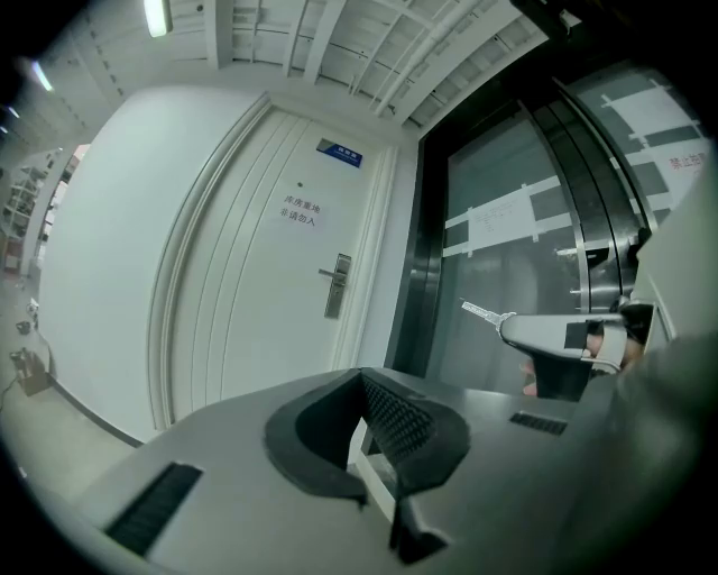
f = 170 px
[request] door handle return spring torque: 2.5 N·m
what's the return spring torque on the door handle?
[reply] The door handle's return spring torque is 2.5 N·m.
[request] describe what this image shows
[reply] A fisheye wrist-camera view of a closed white door beside dark-framed glass doors with taped-up paper, with gripper jaws in the foreground and a hand holding a similar device holding a key-like object at right.
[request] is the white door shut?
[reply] yes, it's closed
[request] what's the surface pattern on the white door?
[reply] vertical curved-looking grooves
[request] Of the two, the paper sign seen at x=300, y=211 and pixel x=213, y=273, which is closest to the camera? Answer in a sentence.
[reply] Comparing the paper sign seen at x=300, y=211 and pixel x=213, y=273, the smaller distance from the camera belongs to pixel x=213, y=273.
